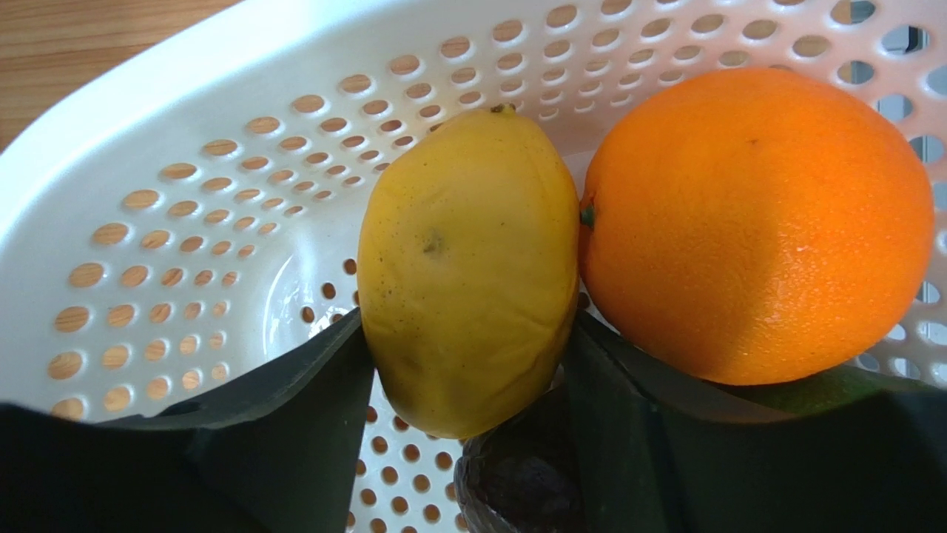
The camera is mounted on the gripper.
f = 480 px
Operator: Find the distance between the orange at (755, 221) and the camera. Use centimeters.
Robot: The camera is 9.3 cm from the orange at (755, 221).
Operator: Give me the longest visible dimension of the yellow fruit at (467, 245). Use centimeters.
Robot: Probably 8.3 cm.
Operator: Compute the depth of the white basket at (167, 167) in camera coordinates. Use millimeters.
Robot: Close to 103 mm.
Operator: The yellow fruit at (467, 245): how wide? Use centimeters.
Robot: Approximately 5.4 cm.
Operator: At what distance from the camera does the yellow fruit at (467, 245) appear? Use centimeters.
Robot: 10.5 cm, roughly.
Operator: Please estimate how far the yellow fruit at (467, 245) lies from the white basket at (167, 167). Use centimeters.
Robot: About 6.8 cm, straight-line.
